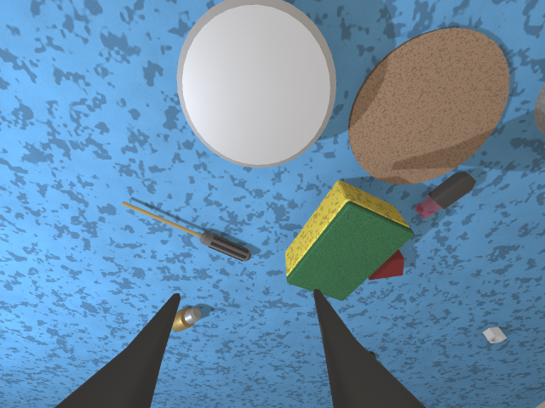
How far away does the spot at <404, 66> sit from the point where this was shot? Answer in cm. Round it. About 15 centimetres.
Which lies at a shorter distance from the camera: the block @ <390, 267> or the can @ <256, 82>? The can.
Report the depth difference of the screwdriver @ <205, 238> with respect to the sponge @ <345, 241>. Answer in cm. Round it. About 3 centimetres.
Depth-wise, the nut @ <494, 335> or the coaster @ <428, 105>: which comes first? The coaster.
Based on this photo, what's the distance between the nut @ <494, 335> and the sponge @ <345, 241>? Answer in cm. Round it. About 29 centimetres.
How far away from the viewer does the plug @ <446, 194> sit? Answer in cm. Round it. About 19 centimetres.
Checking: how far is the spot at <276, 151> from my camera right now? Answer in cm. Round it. About 15 centimetres.
